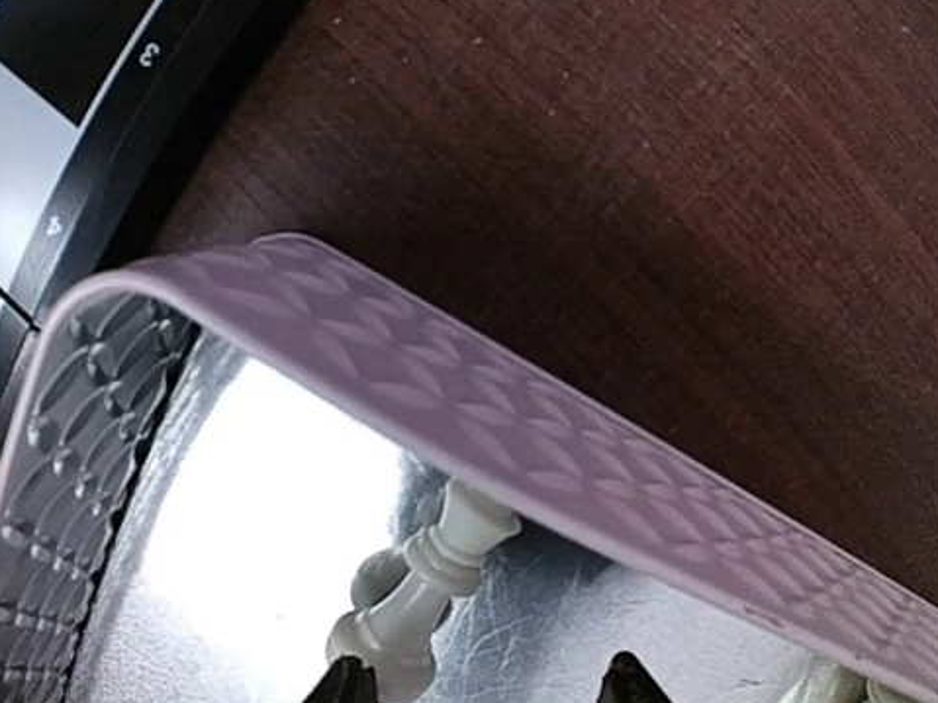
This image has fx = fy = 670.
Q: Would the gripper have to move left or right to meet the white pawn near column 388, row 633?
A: left
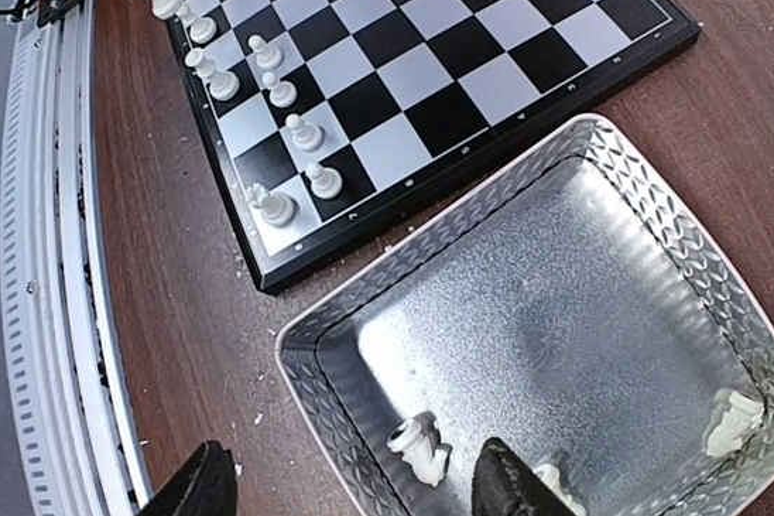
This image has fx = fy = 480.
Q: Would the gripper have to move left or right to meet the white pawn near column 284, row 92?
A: left
